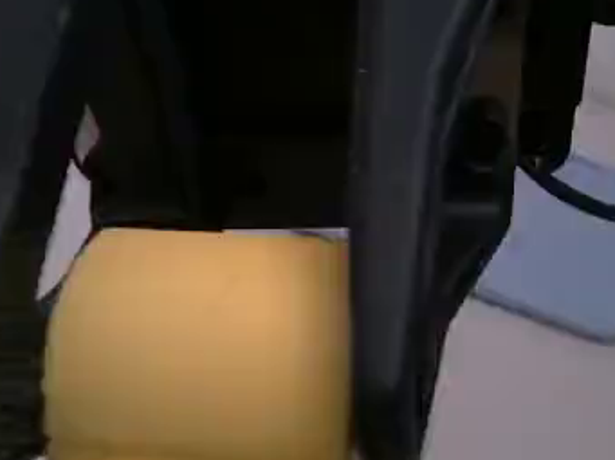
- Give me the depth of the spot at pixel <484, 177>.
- About 0.112 meters from the camera.
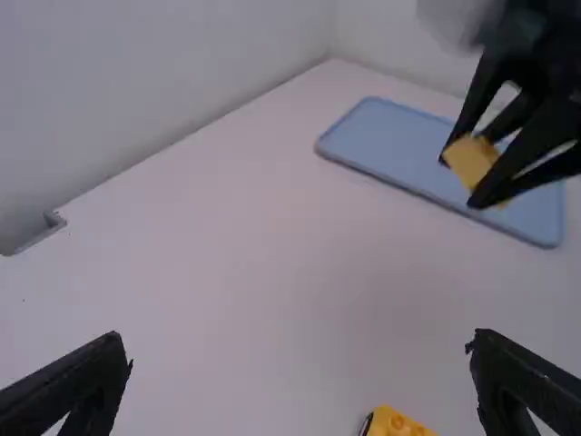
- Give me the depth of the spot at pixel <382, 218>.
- About 0.476 meters from the camera.
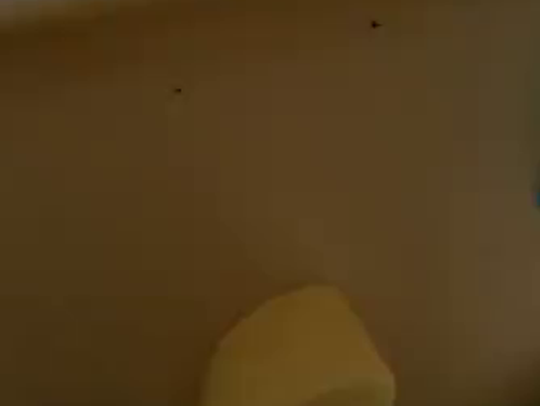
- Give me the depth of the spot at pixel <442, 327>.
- About 0.092 meters from the camera.
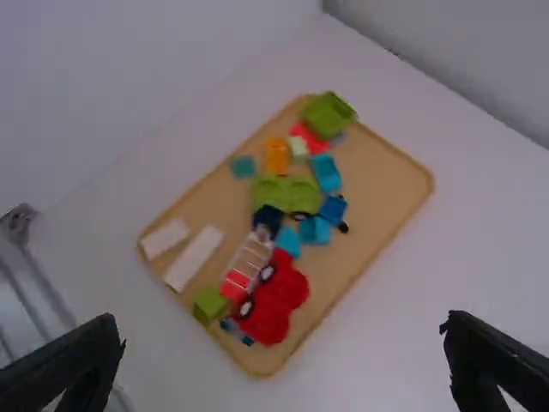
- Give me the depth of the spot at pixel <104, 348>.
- About 0.086 meters from the camera.
